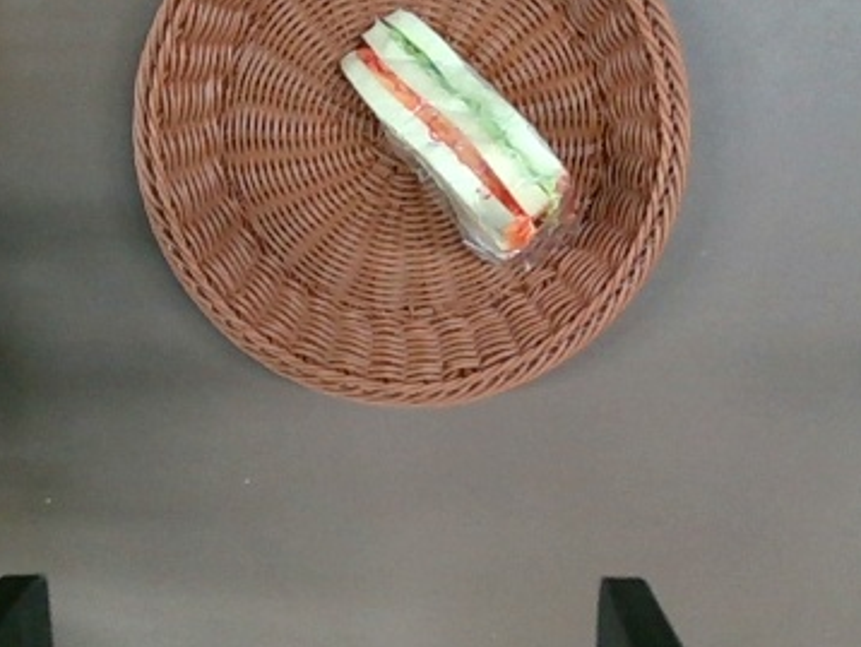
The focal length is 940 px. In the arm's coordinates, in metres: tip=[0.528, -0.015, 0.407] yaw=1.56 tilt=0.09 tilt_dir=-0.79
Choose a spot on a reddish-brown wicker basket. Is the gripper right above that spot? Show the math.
Reddish-brown wicker basket: at (306, 239)
Going straight down, the gripper lands at: (419, 229)
Error right in the picture ≈ -0.066 m
Error up in the picture ≈ -0.005 m
Picture right, in the arm's axes = (cos(yaw), sin(yaw)) = (cos(1.56), sin(1.56)) = (0.011, 1.000)
Picture up, in the arm's axes = (-sin(yaw), cos(yaw)) = (-1.000, 0.011)
Move = error right * picture right + error up * picture up = -0.066 * (0.011, 1.000) + (-0.005) * (-1.000, 0.011) = (0.004, -0.066) m
Target = tip + move = (0.528, -0.015) + (0.004, -0.066) = (0.532, -0.081) m
Distance to move = sqrt(0.004^2 + (-0.066)^2) = 0.066 m
Lined up (within 0.02 m)? 0.066 >= 0.02, so no
